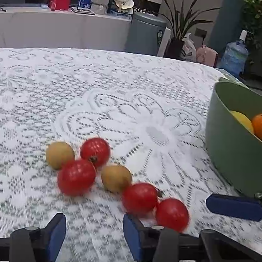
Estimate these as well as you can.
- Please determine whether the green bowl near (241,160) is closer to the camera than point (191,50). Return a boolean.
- True
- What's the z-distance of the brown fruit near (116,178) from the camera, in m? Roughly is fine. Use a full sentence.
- Along the camera's viewing axis, the brown fruit near (116,178) is 0.20m out.
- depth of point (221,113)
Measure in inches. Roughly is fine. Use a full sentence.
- The estimated depth of point (221,113) from the camera is 10in.
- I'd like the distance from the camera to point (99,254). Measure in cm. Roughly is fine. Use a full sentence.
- Point (99,254) has a depth from the camera of 16cm.
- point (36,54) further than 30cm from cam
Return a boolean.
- True
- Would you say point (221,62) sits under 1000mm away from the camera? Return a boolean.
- False
